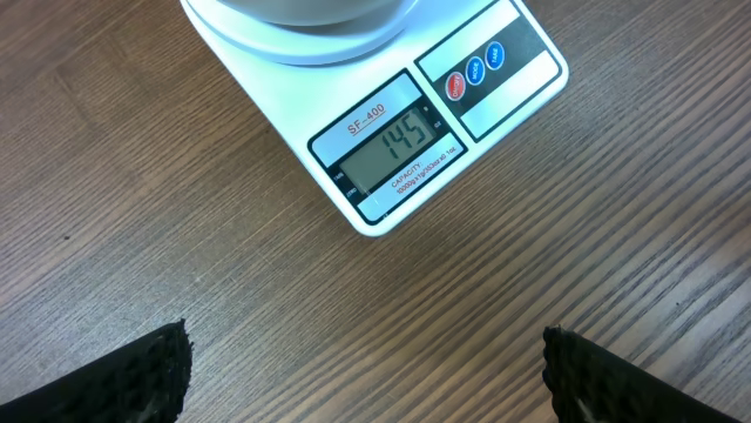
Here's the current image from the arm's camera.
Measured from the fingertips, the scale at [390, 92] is 14.3 centimeters away.
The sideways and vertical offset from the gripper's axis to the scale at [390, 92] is 0.7 centimeters to the right and 4.1 centimeters up.
